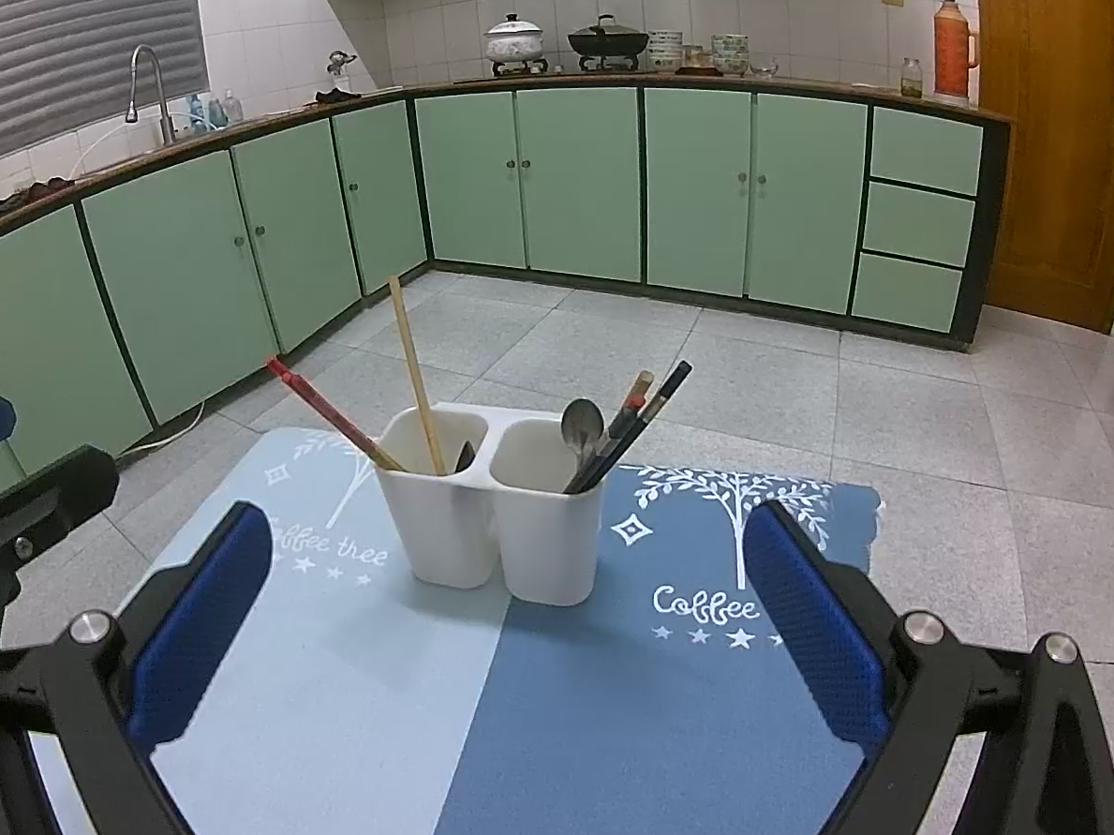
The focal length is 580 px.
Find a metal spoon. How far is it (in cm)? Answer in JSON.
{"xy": [581, 423], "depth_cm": 37.0}
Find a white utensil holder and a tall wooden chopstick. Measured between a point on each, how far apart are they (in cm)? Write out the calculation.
White utensil holder: at (508, 512), depth ≈ 34.6 cm
Tall wooden chopstick: at (305, 389), depth ≈ 29.1 cm
Gap in the image plane ≈ 13.3 cm
Depth gap = 34.6 - 29.1 = 5.5 cm
Total distance = sqrt(gap in the image plane^2 + depth gap^2) = sqrt(13.3^2 + 5.5^2) = 14.4 cm
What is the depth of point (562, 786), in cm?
26.5
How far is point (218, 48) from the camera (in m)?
1.856
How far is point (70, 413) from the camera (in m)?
1.195
